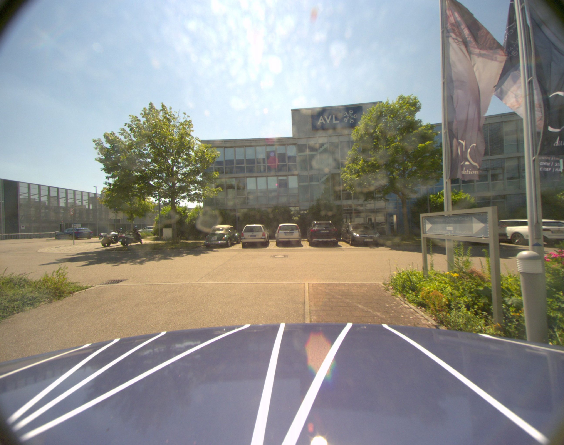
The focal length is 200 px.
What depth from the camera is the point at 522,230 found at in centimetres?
1134

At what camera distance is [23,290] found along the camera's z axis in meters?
4.36

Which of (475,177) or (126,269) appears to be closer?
(475,177)

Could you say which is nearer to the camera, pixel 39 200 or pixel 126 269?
pixel 126 269

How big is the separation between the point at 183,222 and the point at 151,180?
492cm

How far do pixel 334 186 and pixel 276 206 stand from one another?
1009 cm

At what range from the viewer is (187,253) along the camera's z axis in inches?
451

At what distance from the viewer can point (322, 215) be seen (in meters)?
18.3

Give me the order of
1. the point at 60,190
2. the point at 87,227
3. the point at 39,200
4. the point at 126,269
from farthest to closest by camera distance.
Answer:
the point at 60,190 → the point at 39,200 → the point at 87,227 → the point at 126,269

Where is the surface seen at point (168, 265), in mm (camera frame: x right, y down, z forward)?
(-4869, 1722, 8391)

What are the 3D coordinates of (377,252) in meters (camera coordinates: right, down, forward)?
(5.16, 1.50, 10.83)

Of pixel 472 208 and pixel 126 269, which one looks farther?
pixel 472 208

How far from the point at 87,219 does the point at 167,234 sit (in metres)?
36.8

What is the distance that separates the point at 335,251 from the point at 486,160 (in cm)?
777

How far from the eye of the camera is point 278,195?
22693 mm

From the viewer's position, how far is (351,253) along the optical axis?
10550 mm

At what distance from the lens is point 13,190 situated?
3008cm

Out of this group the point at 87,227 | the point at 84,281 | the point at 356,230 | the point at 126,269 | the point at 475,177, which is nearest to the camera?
the point at 475,177

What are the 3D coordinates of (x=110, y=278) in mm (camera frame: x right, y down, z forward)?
(-5719, 1770, 6570)

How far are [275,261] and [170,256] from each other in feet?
19.0

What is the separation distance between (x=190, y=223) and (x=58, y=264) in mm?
9749

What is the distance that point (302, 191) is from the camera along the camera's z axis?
24389 mm

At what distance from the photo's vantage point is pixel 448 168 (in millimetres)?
3840
